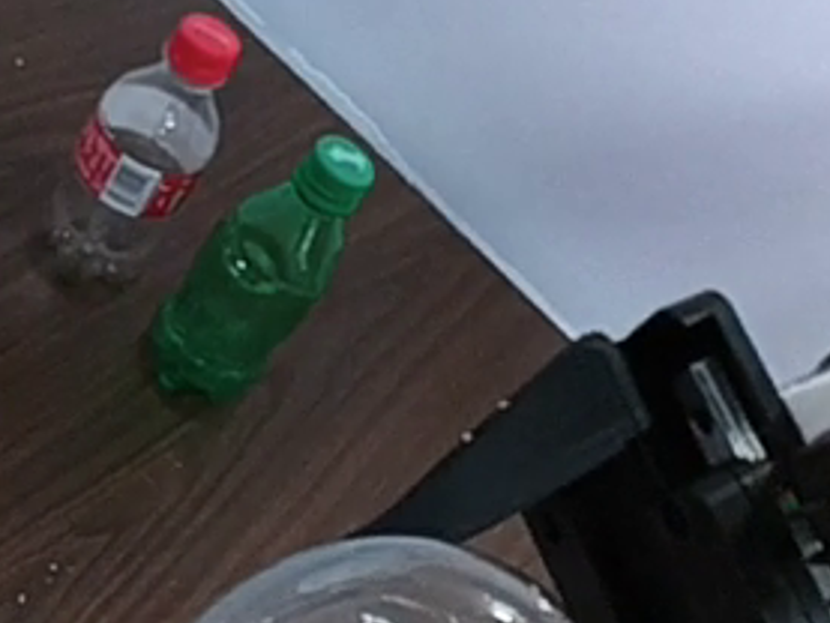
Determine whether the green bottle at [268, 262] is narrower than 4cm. no
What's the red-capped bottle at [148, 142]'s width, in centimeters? 5.6cm
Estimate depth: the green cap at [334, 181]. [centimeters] 42.6cm
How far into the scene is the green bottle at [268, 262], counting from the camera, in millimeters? 449mm
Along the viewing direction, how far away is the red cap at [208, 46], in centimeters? 43.6cm
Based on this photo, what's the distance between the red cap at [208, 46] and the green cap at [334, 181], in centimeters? 8.2cm
